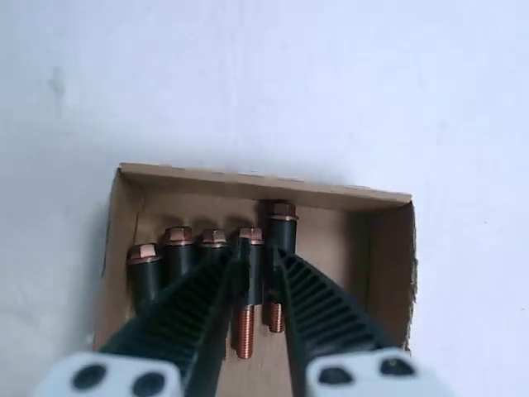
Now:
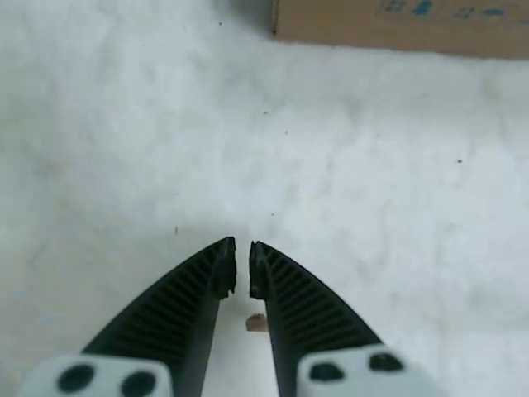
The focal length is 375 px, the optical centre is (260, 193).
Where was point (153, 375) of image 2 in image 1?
on the gripper
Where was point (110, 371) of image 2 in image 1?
on the gripper
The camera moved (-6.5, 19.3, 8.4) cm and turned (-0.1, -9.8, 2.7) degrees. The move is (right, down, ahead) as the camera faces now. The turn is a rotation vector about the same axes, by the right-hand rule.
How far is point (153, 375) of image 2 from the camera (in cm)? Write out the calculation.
In image 1: it moves with the camera, so can't triangulate
Estimated depth ≈ 7.2 cm
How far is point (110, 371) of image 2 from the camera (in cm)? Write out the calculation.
In image 1: it moves with the camera, so can't triangulate
Estimated depth ≈ 7.2 cm
